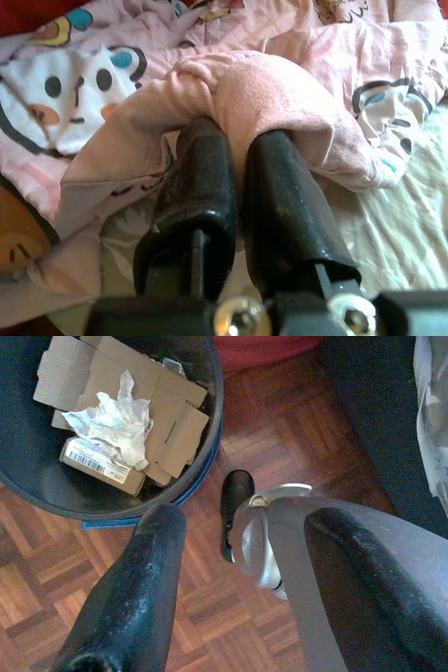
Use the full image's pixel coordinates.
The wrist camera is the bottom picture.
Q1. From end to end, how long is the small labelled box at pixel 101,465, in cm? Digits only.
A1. 12.8

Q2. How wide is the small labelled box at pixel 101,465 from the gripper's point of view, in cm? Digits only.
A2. 3.7

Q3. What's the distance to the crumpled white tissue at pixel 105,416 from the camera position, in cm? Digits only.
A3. 44.3

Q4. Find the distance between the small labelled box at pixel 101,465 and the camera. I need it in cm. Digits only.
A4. 44.2

